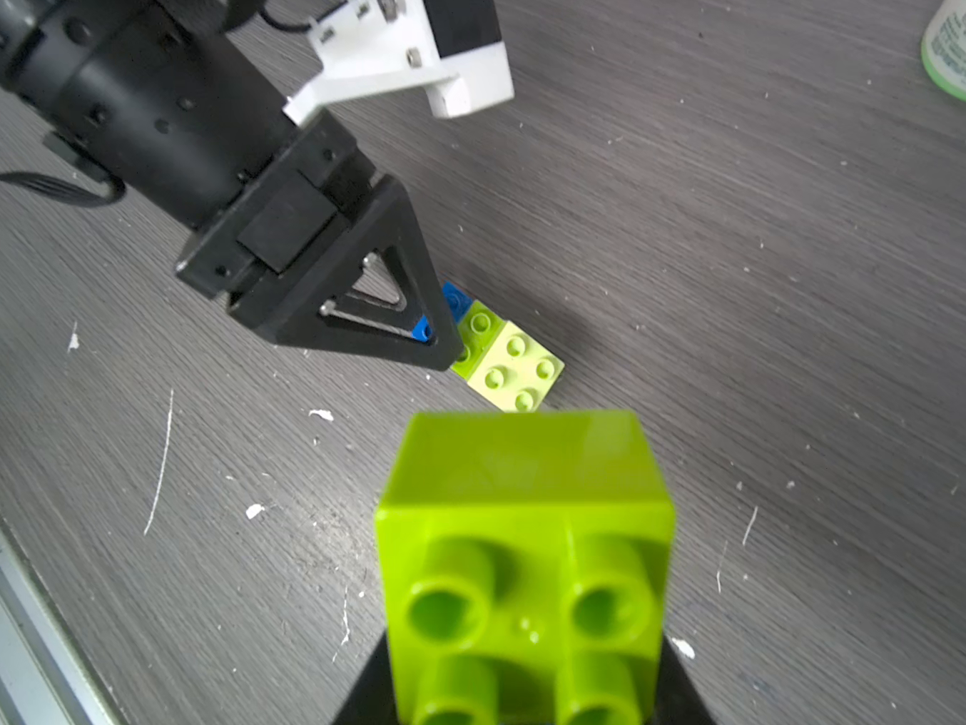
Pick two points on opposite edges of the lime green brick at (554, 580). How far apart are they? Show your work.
Physical size ≈ 3.5 cm
Endpoints: (383, 580), (665, 580)
Size in pixels = 665 - 383 = 282 px
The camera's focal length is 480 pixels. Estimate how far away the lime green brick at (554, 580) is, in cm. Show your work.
Depth = focal length * physical size / size in pixels = 480 * 3.5 / 282 = 6.0 cm
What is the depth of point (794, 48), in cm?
26.5
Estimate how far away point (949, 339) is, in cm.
21.2
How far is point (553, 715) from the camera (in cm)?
6.3
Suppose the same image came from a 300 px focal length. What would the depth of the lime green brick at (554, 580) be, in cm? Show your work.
Depth = focal length * physical size / size in pixels = 300 * 3.5 / 282 = 3.7 cm
